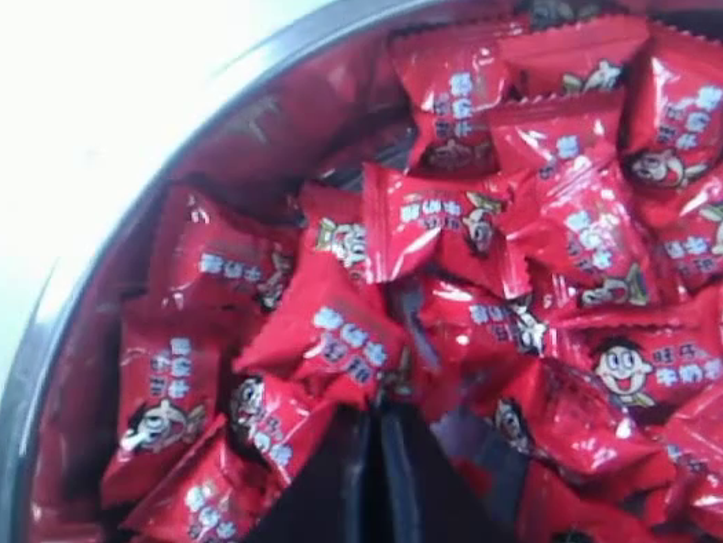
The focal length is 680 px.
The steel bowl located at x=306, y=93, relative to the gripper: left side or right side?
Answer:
left
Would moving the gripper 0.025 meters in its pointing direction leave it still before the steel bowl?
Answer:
yes
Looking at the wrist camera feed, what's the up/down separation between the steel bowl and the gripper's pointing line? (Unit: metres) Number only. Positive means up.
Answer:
+0.056
